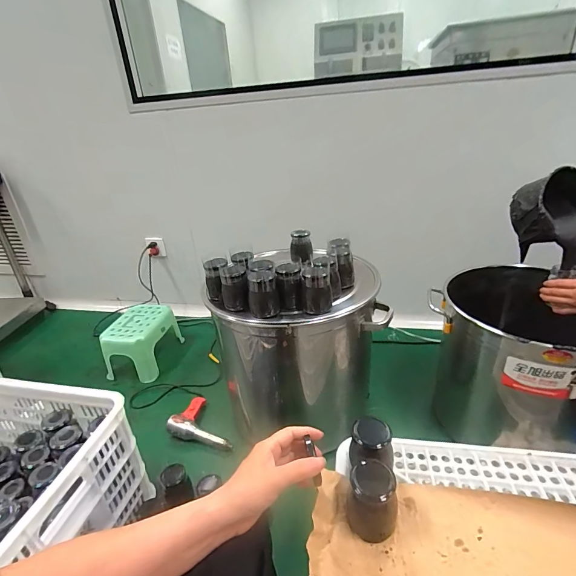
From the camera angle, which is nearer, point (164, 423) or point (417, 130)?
point (164, 423)

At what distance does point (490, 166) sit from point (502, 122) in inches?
6.76

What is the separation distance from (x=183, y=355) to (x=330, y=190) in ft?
3.10

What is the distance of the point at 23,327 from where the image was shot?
1622 millimetres

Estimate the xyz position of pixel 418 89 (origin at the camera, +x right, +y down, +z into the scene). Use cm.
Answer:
(44.3, -67.3, 116.2)

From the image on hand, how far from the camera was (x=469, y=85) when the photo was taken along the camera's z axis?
1.15 meters

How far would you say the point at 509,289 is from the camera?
3.453ft

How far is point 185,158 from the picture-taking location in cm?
143.6

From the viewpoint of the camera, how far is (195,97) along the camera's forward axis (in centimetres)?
122.9

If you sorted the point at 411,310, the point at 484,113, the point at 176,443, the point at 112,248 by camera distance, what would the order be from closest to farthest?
the point at 176,443 < the point at 484,113 < the point at 411,310 < the point at 112,248

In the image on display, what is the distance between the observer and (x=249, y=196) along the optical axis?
1477 millimetres

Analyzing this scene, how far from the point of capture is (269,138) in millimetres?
1319

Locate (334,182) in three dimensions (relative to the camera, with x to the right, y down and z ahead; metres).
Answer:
(0.202, -0.455, 1.477)

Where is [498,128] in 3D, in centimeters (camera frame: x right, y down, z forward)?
(78.0, -59.0, 126.7)

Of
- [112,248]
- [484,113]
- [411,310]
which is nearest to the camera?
[484,113]

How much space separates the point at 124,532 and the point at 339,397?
0.67 m

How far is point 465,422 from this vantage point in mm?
968

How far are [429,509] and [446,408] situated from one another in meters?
0.61

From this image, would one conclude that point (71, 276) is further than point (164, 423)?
Yes

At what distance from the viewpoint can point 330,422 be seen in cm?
93.2

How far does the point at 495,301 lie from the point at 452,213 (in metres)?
0.55

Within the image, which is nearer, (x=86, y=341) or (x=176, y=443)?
(x=176, y=443)

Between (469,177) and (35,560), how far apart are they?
1.64 metres
